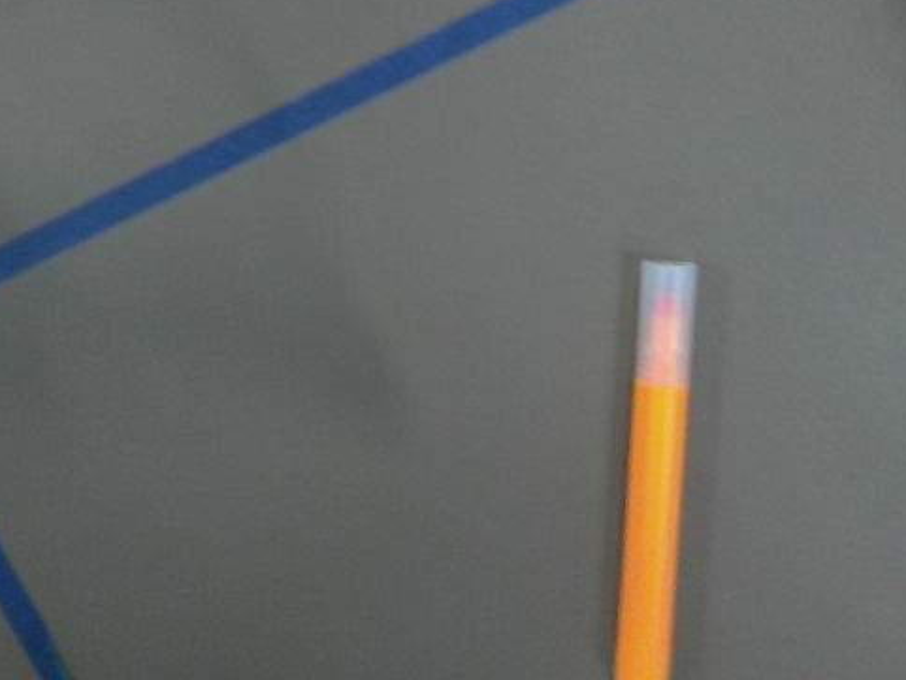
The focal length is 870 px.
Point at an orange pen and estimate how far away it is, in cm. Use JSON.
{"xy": [669, 283], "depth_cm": 26.4}
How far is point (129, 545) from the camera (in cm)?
27.5
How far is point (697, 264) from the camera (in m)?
0.27
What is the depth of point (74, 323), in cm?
26.9
